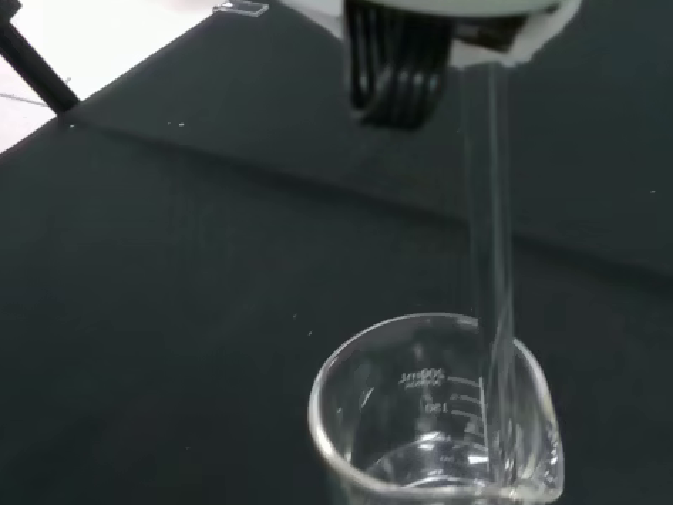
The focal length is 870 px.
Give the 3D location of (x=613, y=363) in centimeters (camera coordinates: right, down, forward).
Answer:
(11.8, 4.7, 37.1)

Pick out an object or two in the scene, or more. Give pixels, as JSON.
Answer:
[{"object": "clear glass beaker", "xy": [440, 457]}, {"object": "thin glass rod", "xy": [491, 266]}]

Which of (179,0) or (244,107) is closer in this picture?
(244,107)

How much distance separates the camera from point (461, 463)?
0.301 meters

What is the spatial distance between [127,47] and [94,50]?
92 mm

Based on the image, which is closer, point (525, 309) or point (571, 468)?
point (571, 468)

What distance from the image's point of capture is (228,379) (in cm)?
39.5

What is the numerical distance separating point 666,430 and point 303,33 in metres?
0.420

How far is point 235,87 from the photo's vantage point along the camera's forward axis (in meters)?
0.603

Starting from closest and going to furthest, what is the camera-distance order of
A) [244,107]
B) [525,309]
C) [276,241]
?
[525,309]
[276,241]
[244,107]

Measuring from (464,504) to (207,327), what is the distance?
0.740 ft

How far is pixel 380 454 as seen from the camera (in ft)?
0.984

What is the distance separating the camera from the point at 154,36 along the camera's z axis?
7.620 ft

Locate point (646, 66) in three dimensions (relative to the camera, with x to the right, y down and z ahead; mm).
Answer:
(196, -118, 549)

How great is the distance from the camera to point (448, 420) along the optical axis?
29.4cm

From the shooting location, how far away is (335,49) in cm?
62.7

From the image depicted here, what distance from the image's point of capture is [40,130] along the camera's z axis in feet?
1.948

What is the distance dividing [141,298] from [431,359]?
0.697 feet
